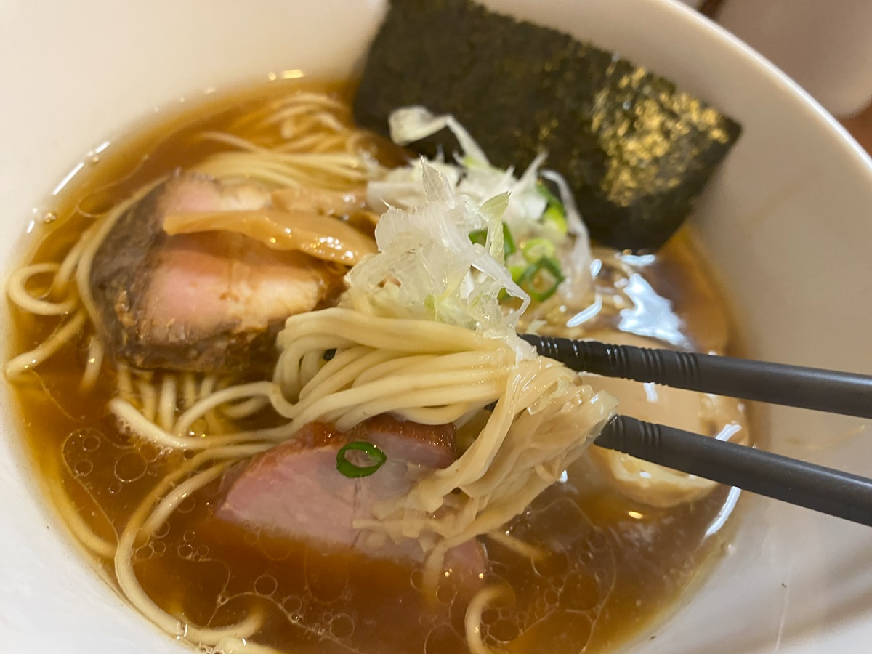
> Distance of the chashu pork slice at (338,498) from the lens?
roughly 18.6 centimetres
